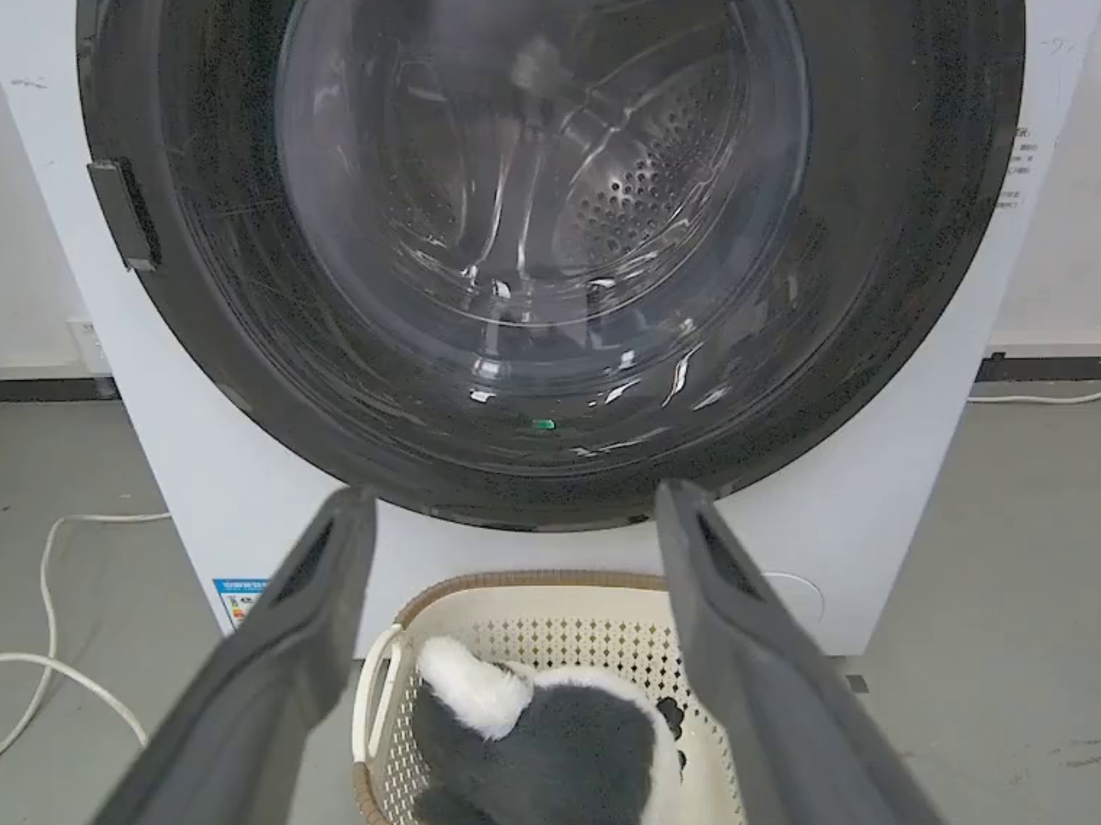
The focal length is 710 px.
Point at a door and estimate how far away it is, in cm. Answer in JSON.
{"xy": [540, 177], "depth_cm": 44.3}
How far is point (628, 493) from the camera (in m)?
0.476
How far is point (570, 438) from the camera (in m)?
0.465
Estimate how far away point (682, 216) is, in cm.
44.8
